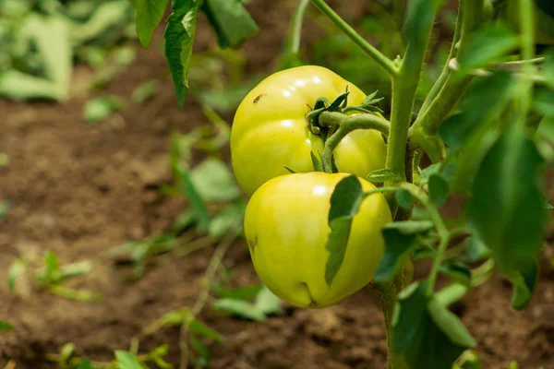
more distant of the serrated leaf located at [511, 207] / the unripe tomato located at [290, 132]: unripe tomato
range to the tomato cluster (centimetres): 52.3
the unripe tomato located at [290, 132] / the tomato cluster located at [307, 189] distance (centimetres): 6.1
deeper object, pixel [398, 91] vs pixel [508, 193]: pixel [398, 91]
Euclidean distance pixel [508, 193] to the serrated leaf located at [511, 207] (centimetres): 0.5
pixel [302, 111] z distance from camera (centimetres): 58.6
pixel [316, 160] distance from viewpoint (centimetres): 55.5
